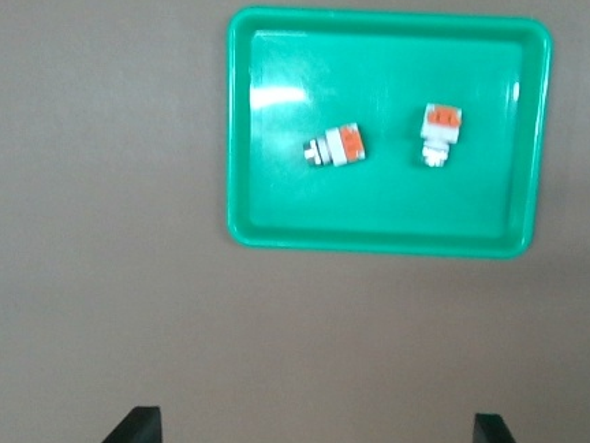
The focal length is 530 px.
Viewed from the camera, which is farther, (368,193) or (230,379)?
(230,379)

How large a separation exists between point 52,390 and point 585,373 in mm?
654

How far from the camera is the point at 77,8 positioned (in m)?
0.600

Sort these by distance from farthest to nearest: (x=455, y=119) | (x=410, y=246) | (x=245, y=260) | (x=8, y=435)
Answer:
(x=8, y=435) → (x=245, y=260) → (x=410, y=246) → (x=455, y=119)

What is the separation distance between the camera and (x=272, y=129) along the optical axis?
598mm

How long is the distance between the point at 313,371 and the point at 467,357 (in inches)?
7.36

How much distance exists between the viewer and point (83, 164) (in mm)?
627

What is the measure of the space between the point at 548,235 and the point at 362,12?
320 mm

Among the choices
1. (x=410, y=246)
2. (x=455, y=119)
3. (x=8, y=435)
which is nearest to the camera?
(x=455, y=119)

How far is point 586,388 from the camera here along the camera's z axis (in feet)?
1.976

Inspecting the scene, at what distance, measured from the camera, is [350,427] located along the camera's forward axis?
0.642 m

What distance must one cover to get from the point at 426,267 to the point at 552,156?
0.187 meters

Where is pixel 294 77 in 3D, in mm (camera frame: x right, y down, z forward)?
(1, -157, 587)

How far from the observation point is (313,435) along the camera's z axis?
25.56 inches

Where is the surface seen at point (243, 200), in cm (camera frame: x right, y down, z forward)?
(-5.6, -2.3, 60.6)

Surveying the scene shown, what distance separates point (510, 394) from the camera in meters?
0.614

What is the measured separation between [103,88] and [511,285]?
0.512 metres

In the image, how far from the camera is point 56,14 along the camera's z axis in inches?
23.77

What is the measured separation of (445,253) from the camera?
1.880 ft

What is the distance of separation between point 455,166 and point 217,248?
287 mm

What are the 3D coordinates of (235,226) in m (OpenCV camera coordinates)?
(-0.064, 0.006, 0.598)

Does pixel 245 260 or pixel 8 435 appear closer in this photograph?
pixel 245 260

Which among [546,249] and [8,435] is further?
[8,435]
